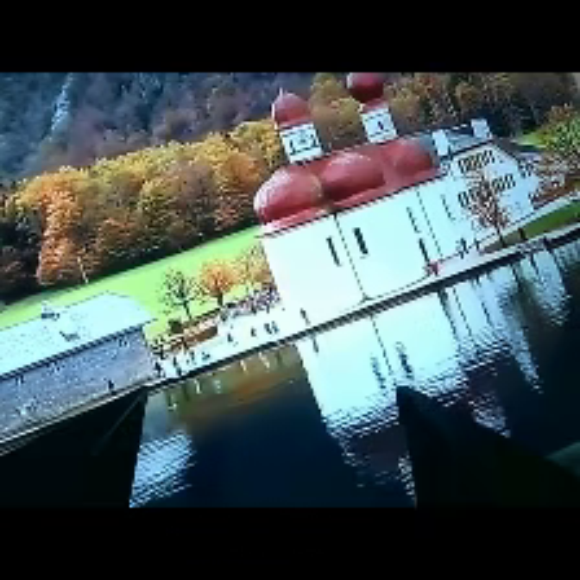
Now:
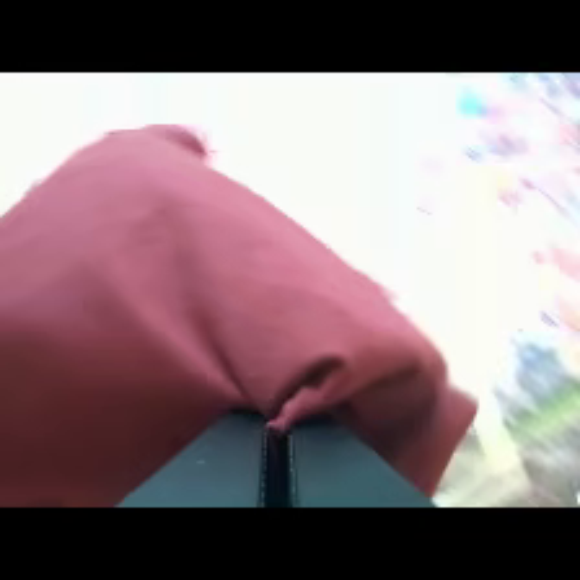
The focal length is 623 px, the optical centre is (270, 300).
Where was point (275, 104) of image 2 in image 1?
out of view
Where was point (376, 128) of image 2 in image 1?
out of view
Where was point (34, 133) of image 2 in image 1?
out of view
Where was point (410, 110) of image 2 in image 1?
out of view
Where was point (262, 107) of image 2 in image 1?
out of view
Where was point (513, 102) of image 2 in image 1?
out of view
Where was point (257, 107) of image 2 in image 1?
out of view
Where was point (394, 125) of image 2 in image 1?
out of view
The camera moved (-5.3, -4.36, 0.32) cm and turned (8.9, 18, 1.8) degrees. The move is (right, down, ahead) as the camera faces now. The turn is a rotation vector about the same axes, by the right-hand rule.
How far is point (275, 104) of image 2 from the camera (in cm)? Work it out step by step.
In image 1: out of view, so can't triangulate
Estimated depth ~ 61.0 cm
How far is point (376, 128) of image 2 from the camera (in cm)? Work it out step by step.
In image 1: out of view, so can't triangulate
Estimated depth ~ 65.2 cm
